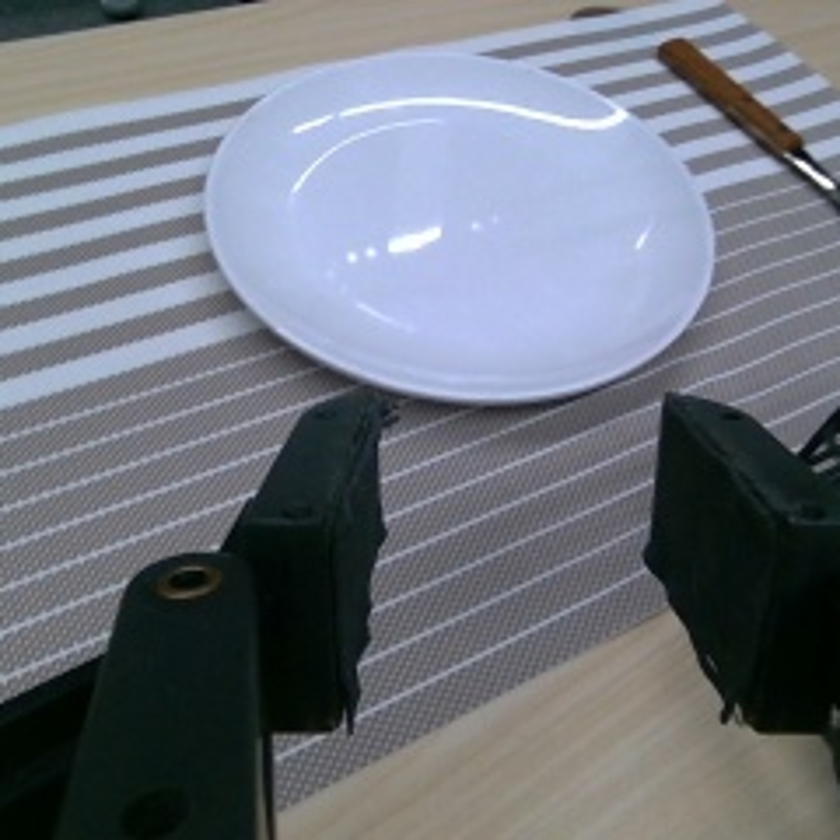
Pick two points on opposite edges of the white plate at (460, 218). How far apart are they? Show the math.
True span: about 19.7 cm
Edge pixels: (207, 187), (707, 270)
Span in pixels = sqrt((707 - 207)^2 + (270 - 187)^2) = 507 px
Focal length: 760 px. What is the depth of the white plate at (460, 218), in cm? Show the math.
Depth = focal length * true span / span in pixels = 760 * 19.7 / 507 = 29.5 cm
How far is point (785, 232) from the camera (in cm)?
34.0
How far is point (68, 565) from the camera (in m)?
0.222
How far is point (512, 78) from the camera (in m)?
0.356
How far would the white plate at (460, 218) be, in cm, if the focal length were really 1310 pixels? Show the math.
Depth = focal length * true span / span in pixels = 1310 * 19.7 / 507 = 50.9 cm
